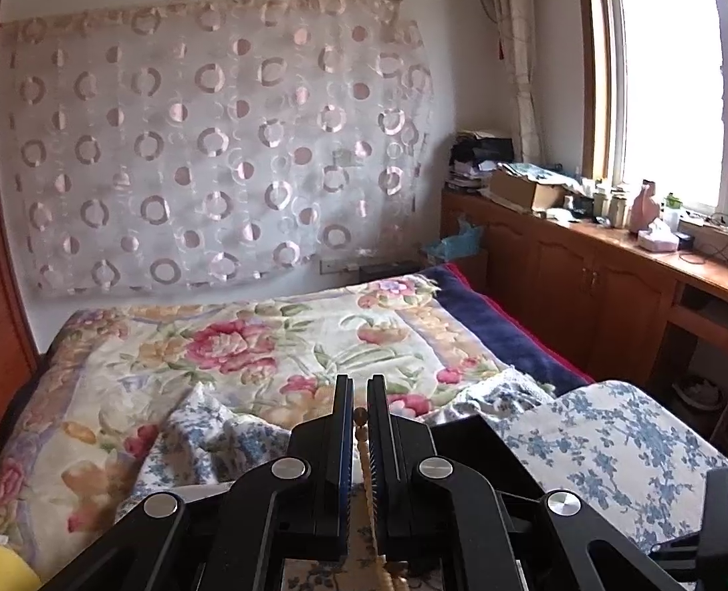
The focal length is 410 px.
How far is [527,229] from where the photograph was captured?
176.8cm

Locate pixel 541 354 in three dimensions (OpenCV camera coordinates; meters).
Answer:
(0.512, 0.171, 1.102)

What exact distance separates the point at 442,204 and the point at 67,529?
231.1cm

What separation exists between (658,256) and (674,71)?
0.976m

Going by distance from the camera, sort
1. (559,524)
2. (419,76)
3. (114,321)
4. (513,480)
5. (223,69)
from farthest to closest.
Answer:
(419,76), (223,69), (114,321), (513,480), (559,524)

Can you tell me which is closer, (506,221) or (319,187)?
(506,221)

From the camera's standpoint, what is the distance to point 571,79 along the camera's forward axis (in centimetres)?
172.4

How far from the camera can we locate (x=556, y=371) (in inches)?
39.86

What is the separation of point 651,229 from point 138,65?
7.625ft

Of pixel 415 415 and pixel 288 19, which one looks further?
pixel 288 19

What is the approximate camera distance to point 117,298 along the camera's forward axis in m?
1.865

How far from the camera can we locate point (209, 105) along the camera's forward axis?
172.0 centimetres

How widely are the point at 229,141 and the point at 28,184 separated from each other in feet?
3.545

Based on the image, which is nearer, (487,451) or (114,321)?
(487,451)

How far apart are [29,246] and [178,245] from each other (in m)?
0.840

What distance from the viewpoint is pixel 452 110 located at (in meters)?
2.191

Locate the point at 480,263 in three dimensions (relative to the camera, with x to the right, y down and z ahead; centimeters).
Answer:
(58.6, -16.0, 201.5)

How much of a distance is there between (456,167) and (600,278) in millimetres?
1163

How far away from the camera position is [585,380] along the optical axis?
0.961 m

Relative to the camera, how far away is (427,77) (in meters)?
2.050

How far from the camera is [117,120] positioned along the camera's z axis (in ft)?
5.132

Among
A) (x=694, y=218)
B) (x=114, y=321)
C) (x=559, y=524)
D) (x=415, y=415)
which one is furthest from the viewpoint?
(x=694, y=218)

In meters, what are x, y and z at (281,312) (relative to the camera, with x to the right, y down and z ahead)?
(-0.274, 0.059, 1.359)
